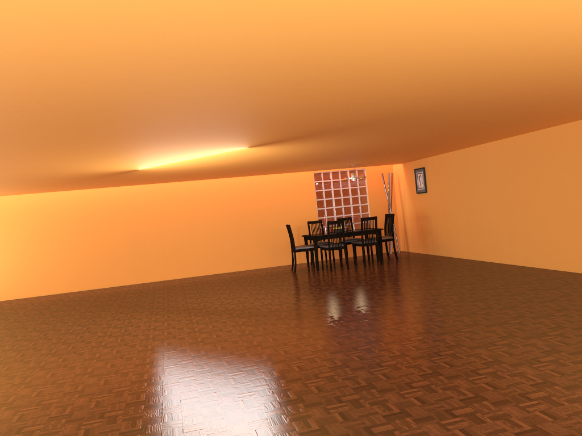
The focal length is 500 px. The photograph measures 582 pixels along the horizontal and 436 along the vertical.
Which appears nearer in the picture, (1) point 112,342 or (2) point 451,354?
(2) point 451,354

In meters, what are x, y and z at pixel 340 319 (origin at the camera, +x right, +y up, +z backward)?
(0.45, -0.93, -4.60)

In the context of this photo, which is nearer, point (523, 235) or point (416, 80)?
point (416, 80)

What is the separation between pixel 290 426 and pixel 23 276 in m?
7.55

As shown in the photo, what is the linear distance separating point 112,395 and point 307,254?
5870 mm

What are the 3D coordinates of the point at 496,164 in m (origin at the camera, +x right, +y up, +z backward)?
(2.85, 0.74, -7.00)

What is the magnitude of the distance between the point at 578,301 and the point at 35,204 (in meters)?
8.06

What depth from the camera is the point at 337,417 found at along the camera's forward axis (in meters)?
2.49

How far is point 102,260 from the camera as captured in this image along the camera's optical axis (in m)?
8.80

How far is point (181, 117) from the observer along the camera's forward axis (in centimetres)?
327

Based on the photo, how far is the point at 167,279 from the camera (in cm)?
906

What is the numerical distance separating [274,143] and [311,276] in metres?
3.18

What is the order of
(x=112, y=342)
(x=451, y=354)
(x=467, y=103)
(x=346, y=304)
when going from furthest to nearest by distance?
(x=346, y=304), (x=112, y=342), (x=467, y=103), (x=451, y=354)

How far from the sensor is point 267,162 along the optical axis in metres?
6.78

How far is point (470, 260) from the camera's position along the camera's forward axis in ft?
25.4

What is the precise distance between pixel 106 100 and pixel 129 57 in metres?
0.73

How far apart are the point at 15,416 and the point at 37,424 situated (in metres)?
0.26

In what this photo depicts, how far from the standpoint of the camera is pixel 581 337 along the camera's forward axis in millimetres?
3387

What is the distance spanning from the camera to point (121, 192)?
888 cm

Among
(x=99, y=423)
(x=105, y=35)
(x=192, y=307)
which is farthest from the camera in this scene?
(x=192, y=307)

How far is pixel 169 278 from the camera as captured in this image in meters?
9.07

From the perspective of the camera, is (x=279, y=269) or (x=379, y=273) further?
(x=279, y=269)

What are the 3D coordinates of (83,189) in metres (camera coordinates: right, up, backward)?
(-3.59, 0.49, -8.73)
